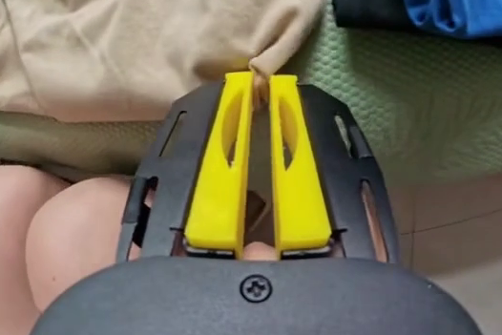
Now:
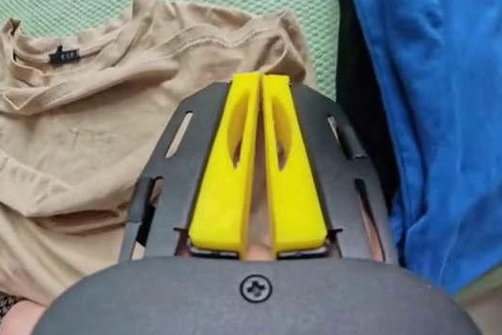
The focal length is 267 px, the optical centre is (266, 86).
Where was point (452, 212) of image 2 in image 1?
out of view
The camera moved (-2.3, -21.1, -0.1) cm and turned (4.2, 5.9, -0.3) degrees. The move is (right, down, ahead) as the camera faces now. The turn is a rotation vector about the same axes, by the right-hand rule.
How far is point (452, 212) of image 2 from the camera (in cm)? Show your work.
Same point in image 1: out of view, so can't triangulate
Depth: about 14.3 cm
